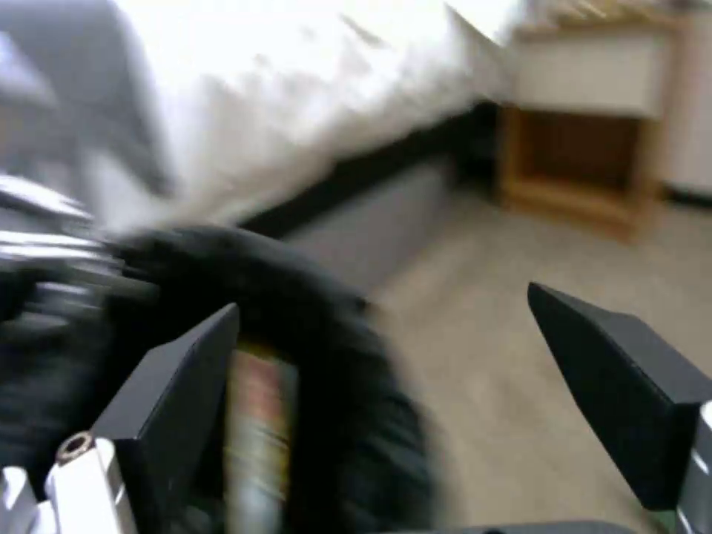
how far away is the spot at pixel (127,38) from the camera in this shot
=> about 0.486 metres
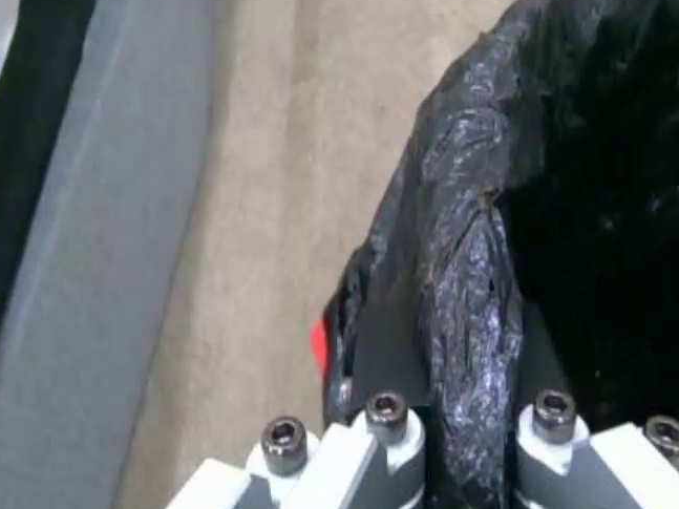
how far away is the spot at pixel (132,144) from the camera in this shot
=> about 0.599 metres
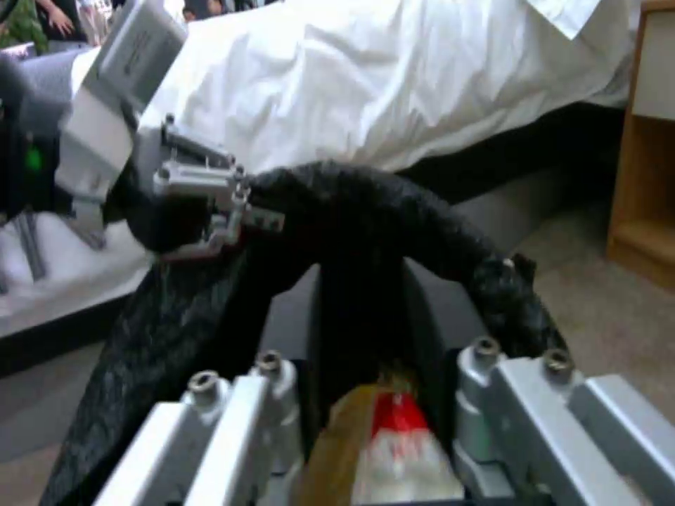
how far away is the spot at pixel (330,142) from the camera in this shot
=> about 0.573 metres
